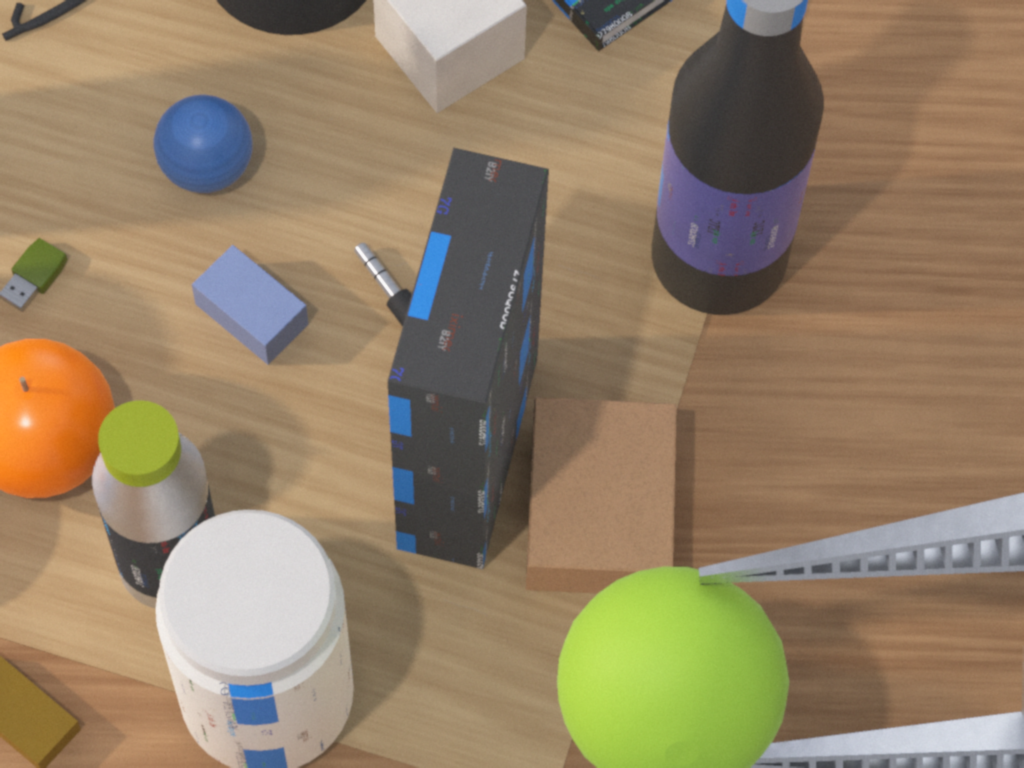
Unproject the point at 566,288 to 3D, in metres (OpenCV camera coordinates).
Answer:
(0.024, -0.041, 1.284)

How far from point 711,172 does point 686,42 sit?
0.183 metres

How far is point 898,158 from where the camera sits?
1.313 m

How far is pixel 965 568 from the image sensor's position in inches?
41.17

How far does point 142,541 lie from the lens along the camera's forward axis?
114.8cm

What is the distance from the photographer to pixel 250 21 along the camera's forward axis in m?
1.328

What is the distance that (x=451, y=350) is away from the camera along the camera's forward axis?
1076 millimetres

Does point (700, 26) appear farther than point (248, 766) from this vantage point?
Yes

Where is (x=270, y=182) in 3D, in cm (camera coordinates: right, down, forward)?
(-10.6, -8.9, 130.2)

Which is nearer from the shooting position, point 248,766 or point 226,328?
point 248,766

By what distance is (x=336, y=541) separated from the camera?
1236 mm

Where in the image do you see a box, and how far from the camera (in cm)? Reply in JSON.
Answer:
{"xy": [599, 492], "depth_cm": 121.4}

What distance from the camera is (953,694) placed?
1.215 meters

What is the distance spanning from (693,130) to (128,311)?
0.902 feet

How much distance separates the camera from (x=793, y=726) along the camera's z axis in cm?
120.9

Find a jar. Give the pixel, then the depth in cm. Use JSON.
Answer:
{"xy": [256, 640], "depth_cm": 108.4}

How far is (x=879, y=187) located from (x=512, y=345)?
255 mm

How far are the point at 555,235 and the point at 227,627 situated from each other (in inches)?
11.30

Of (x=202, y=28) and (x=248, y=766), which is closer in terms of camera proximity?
(x=248, y=766)
